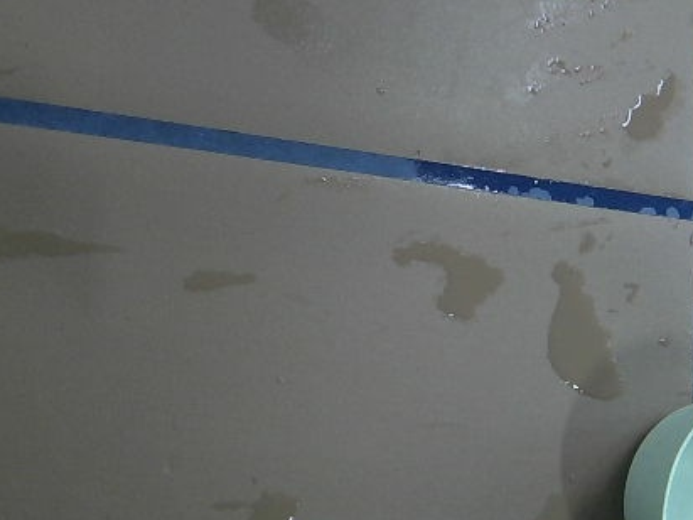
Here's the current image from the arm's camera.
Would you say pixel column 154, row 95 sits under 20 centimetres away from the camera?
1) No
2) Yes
1
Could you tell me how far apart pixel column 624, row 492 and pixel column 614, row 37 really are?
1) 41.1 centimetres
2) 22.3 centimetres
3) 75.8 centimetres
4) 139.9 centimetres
2
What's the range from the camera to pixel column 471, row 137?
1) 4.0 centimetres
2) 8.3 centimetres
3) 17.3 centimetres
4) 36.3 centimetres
4
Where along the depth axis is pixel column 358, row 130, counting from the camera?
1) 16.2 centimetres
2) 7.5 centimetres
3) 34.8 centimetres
3
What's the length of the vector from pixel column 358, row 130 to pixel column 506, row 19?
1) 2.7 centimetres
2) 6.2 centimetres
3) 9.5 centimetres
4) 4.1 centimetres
3
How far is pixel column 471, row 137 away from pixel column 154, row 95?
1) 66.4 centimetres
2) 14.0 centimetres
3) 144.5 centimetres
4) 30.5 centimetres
2
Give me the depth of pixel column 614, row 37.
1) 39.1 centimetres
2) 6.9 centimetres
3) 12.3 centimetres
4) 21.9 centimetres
1
